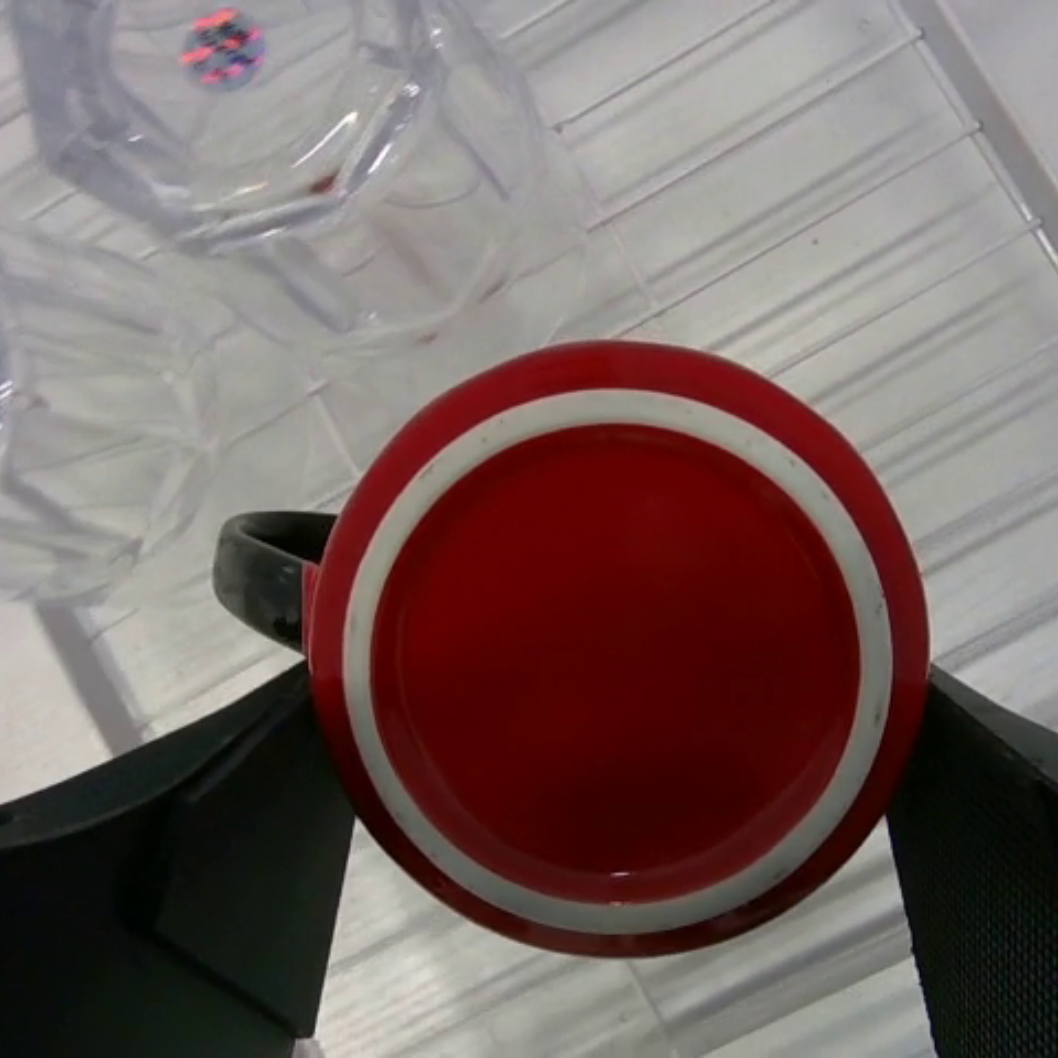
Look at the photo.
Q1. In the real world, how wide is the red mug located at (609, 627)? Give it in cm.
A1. 8.0

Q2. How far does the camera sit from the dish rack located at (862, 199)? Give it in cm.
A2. 24.8

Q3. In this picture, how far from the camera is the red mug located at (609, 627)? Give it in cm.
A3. 11.5

